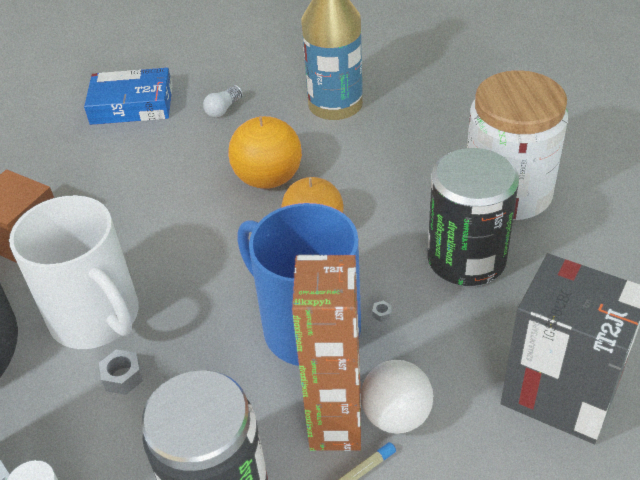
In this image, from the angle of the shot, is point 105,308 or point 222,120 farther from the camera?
point 222,120

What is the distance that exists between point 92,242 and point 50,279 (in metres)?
0.090

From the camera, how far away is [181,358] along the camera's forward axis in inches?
28.79

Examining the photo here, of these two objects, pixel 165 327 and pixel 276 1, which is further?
pixel 276 1

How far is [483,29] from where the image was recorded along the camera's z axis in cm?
106.8

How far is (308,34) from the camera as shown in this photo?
0.888m

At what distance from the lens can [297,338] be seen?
0.557 m

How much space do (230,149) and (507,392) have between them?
37.1 centimetres

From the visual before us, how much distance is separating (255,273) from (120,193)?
11.09 inches

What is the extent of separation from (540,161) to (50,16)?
2.392 feet

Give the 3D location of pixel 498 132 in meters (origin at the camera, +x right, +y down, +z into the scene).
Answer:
(0.161, -0.097, 0.756)

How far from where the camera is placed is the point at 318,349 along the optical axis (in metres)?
0.565

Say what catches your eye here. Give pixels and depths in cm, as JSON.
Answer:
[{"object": "mug", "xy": [79, 279], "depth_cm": 68.4}]

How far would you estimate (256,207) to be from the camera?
860mm

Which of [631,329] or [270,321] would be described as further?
[270,321]

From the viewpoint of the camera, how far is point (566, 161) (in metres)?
0.883

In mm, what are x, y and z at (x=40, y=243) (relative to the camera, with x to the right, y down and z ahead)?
(-247, 3, 738)

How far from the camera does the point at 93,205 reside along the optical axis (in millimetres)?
722
